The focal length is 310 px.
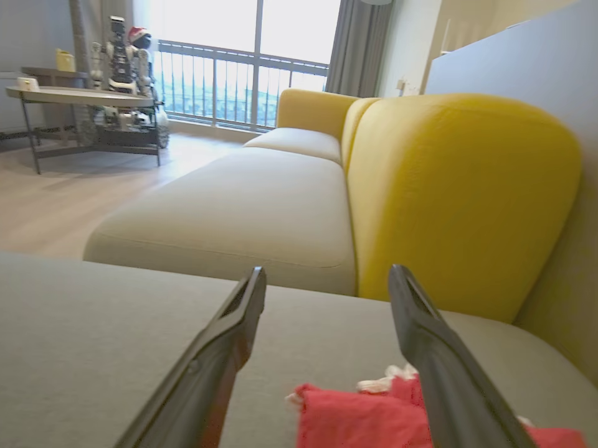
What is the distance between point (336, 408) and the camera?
19.1cm

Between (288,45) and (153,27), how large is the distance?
1.52m

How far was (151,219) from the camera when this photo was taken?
664 mm

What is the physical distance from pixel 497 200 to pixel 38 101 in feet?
7.48

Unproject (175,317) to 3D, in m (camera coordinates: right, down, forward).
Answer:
(-0.139, 0.106, 0.353)

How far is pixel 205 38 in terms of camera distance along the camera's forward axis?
370.1 cm

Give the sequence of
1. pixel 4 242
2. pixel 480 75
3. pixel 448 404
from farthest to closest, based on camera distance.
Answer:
pixel 4 242 → pixel 480 75 → pixel 448 404

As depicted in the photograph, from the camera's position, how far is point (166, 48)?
379.2cm

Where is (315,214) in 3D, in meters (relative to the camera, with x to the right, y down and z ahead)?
(0.044, -0.025, 0.814)

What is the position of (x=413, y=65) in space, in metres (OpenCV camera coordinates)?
(0.687, -0.950, 1.865)

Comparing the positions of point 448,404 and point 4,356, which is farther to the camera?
point 4,356

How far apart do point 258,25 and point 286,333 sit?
13.056ft

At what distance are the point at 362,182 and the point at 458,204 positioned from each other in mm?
414

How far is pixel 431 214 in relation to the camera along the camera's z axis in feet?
1.64

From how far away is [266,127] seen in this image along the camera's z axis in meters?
3.91

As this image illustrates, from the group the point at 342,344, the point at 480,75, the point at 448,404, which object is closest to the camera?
the point at 448,404

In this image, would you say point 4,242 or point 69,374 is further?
point 4,242

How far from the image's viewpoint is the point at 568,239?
469mm

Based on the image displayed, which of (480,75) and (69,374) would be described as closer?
(69,374)

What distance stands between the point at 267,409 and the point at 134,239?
49.3cm

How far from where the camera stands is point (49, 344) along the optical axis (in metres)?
0.30

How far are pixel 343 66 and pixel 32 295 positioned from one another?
3584 mm

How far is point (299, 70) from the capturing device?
3.63m
